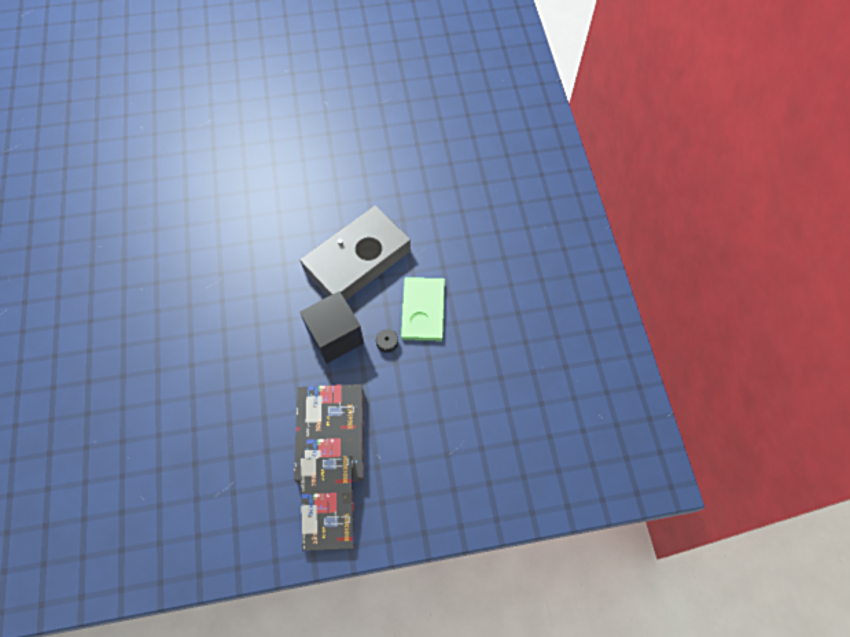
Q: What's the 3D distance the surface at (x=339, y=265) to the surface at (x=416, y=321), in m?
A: about 0.117 m
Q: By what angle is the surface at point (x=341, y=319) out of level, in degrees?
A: about 0°
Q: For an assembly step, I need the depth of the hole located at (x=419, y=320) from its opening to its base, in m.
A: about 0.004 m
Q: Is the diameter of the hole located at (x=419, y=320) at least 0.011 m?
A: yes
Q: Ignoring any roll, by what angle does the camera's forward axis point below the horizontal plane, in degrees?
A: about 65°
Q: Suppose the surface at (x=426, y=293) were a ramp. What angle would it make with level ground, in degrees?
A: about 0°
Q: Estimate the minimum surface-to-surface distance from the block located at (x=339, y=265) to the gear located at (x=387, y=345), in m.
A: about 0.065 m
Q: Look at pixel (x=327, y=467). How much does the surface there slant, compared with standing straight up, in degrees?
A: about 73°
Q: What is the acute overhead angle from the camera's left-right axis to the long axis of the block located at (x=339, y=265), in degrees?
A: about 42°
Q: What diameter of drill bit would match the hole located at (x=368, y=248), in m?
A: about 0.034 m
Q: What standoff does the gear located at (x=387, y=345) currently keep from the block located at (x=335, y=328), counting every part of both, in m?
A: about 0.014 m
